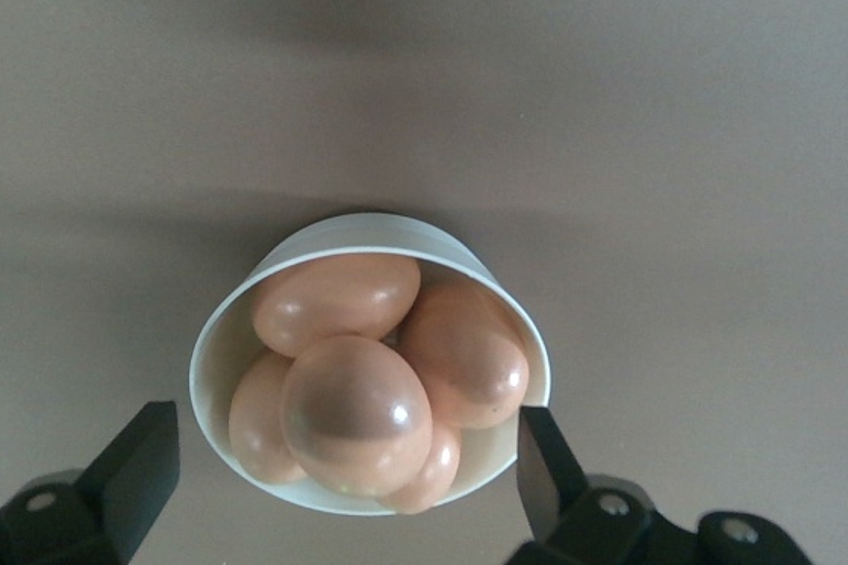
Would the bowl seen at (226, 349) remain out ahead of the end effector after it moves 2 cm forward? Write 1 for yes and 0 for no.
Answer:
1
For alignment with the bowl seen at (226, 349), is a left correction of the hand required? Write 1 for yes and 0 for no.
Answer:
1
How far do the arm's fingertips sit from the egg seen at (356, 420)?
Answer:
0.4 cm
